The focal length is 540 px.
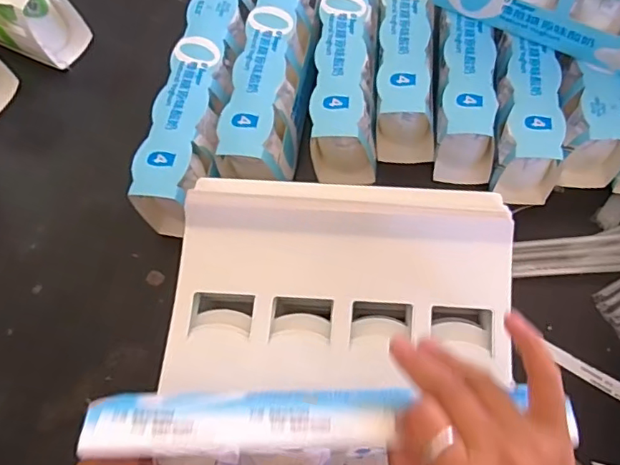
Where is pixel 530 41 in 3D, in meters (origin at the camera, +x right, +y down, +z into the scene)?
(0.229, -0.198, 0.529)

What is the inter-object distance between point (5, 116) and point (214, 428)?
56.0 centimetres

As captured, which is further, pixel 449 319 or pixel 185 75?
pixel 185 75

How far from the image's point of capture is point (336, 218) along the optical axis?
0.44 metres

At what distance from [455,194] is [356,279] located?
0.364 feet

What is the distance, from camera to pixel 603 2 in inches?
17.43

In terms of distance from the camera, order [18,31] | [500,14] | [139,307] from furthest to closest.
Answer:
1. [18,31]
2. [139,307]
3. [500,14]

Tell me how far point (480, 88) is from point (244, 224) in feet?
0.89

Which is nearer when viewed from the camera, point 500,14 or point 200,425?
point 200,425

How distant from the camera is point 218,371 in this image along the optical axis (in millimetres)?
430

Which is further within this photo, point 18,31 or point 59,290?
point 18,31

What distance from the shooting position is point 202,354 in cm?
43.7

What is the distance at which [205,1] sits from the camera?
0.60 m

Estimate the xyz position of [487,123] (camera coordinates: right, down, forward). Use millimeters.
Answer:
(174, -107, 507)

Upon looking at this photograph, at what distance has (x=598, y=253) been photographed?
522mm

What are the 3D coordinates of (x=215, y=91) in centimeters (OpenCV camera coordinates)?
(-9.5, -14.5, 56.4)

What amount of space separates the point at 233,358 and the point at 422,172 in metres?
0.29

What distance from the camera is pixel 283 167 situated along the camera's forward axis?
565mm

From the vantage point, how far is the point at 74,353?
56.0 cm

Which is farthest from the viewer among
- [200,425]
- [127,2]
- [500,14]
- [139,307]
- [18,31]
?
[127,2]

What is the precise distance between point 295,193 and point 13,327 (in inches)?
12.85

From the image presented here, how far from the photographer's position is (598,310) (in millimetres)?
510

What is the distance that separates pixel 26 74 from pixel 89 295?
30.9 cm
